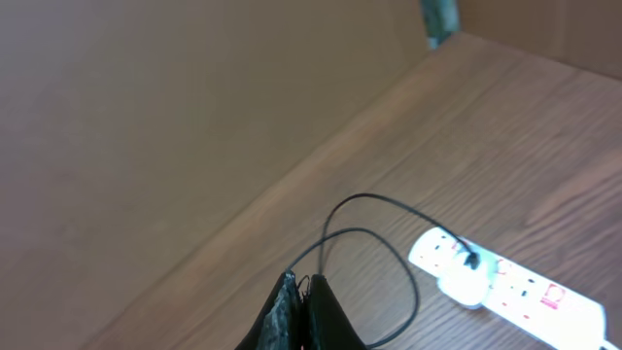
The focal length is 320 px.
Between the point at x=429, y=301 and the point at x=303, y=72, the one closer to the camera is the point at x=429, y=301.
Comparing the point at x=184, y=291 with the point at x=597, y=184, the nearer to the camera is the point at x=597, y=184.
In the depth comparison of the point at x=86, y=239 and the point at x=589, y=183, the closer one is the point at x=589, y=183.
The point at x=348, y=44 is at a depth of 60.0 cm.
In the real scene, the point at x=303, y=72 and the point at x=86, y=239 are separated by 51.2 cm, point to point.
